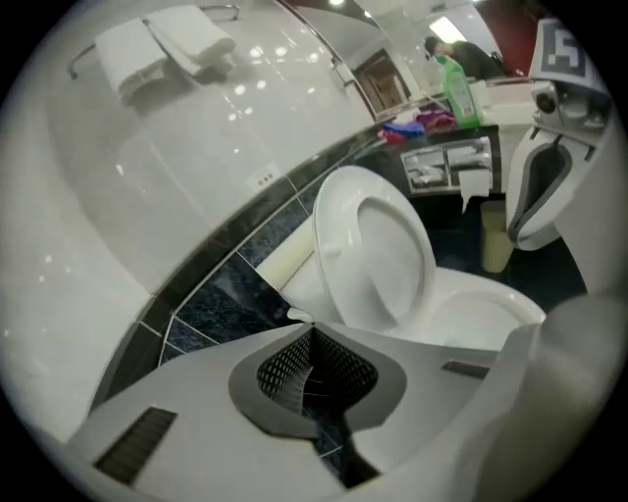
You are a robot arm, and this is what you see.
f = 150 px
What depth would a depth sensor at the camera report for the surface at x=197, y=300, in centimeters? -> 29.7
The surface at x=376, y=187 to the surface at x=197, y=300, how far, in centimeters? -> 48.0
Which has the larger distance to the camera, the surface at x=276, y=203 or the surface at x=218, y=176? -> surface at x=276, y=203
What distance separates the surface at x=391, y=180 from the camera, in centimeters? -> 54.7
